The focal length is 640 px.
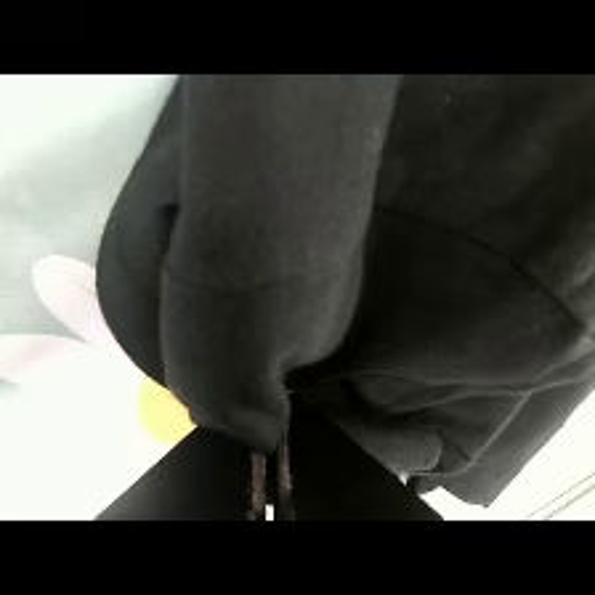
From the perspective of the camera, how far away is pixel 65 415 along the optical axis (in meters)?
0.160

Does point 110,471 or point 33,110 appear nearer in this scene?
point 33,110

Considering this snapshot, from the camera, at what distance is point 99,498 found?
18.1 centimetres

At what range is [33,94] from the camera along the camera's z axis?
12.1 cm

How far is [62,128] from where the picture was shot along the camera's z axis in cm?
12.7

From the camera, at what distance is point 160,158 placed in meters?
0.138

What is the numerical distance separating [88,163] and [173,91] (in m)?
0.024

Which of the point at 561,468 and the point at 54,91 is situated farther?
the point at 561,468

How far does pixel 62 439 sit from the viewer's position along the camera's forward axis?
0.163 meters

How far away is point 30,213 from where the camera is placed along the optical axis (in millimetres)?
131

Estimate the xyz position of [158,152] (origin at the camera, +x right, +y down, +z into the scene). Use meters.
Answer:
(-0.026, -0.034, 0.138)

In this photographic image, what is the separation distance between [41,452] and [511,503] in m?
0.316

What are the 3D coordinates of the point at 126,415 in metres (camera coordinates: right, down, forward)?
(-0.041, 0.029, 0.172)

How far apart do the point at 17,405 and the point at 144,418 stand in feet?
0.121

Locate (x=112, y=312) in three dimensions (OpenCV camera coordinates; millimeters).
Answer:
(-39, 1, 150)

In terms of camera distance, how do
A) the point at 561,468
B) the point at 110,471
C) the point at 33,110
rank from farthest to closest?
1. the point at 561,468
2. the point at 110,471
3. the point at 33,110

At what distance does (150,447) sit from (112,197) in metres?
0.077

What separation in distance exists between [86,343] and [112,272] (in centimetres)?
2.0

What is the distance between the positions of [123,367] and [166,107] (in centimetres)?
6.7

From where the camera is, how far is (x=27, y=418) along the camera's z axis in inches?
6.06

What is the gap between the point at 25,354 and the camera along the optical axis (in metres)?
0.145

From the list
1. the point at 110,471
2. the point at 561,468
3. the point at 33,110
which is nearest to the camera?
the point at 33,110

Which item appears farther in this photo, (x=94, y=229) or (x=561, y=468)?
(x=561, y=468)
